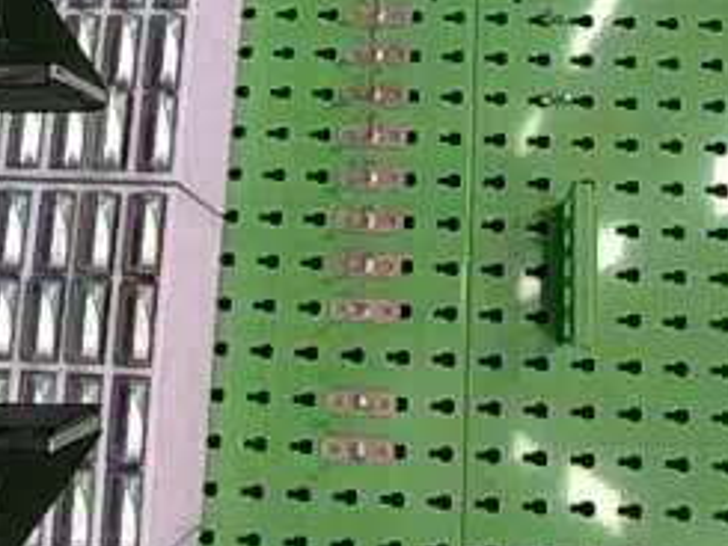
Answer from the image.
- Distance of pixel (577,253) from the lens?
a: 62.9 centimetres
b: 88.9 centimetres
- a
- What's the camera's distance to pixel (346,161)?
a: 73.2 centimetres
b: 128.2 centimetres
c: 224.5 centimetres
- a
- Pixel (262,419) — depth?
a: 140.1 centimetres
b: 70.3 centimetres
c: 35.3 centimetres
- b
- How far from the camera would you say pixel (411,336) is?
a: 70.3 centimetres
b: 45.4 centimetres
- a
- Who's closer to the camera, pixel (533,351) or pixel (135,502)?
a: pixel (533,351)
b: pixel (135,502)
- b
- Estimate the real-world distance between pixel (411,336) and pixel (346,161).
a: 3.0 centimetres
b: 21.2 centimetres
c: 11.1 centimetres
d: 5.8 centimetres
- b
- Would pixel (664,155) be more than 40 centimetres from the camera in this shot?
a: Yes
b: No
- a
